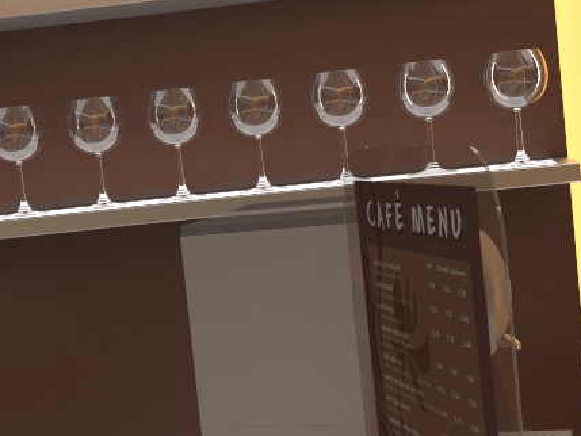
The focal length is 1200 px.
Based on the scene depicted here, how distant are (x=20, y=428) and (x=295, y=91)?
0.94 m

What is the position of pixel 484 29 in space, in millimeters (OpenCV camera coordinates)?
(392, -384, 2475)

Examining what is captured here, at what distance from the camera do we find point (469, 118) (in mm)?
2496

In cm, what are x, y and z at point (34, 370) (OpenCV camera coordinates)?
(-55, 33, 257)

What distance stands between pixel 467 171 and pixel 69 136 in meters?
1.79

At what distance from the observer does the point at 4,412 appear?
2569 mm

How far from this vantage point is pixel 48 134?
253 cm

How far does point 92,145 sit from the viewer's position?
2.37 meters

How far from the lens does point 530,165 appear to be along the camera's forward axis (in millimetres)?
2317

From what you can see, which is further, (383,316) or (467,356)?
(383,316)

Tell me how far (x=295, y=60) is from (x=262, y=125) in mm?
224

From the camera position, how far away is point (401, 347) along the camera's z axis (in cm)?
82

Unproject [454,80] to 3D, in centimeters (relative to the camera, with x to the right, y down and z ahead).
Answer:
(31, -27, 235)

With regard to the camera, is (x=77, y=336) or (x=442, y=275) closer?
(x=442, y=275)

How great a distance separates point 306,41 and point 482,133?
0.41 m

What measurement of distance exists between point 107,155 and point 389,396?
1764 millimetres

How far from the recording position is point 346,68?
8.24ft

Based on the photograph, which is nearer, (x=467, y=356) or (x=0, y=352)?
(x=467, y=356)

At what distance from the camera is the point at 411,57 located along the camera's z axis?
8.19ft

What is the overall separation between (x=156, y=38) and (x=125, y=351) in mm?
672

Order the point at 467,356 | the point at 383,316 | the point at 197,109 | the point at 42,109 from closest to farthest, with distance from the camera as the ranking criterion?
the point at 467,356 < the point at 383,316 < the point at 197,109 < the point at 42,109

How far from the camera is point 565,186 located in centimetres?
248

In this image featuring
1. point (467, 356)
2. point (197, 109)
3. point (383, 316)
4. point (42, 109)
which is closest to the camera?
point (467, 356)
